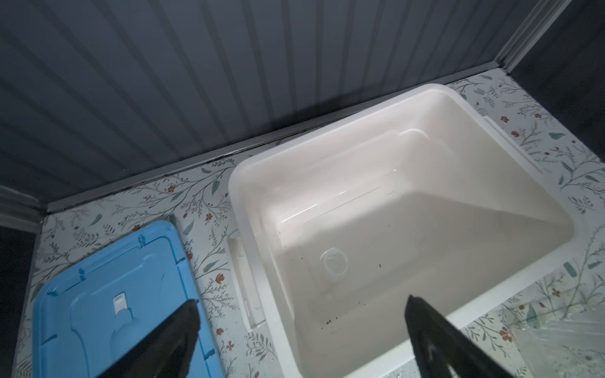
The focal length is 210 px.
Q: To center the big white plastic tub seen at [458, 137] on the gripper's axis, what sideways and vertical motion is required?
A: 8.7 inches to the right; 0.6 inches up
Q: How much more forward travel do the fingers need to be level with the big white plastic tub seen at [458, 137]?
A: about 9.0 inches
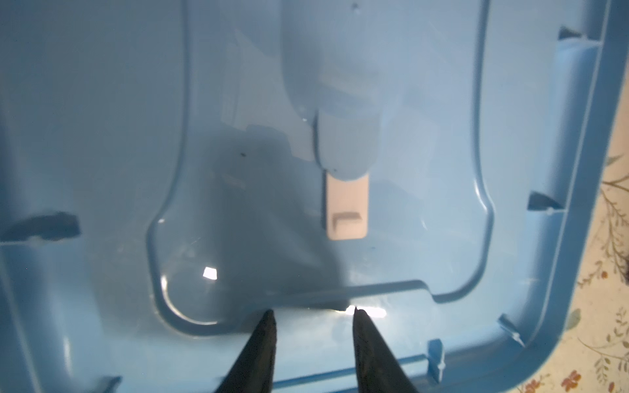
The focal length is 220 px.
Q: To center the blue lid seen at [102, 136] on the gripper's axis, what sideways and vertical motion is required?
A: 2.9 inches to the left; 2.8 inches up
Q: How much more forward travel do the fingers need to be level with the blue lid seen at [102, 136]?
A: about 0.6 inches
